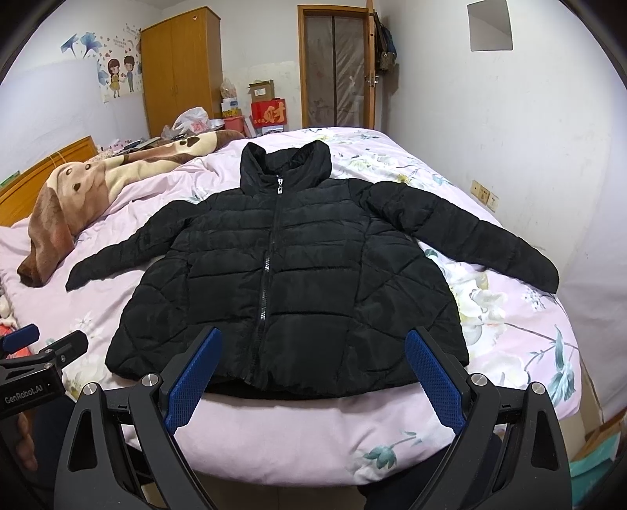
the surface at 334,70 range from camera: 2375 millimetres
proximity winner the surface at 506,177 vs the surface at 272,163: The surface at 272,163
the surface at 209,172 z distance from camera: 836 millimetres
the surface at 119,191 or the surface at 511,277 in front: The surface at 511,277
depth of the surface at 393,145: 897 millimetres
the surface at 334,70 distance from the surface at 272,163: 2767 millimetres
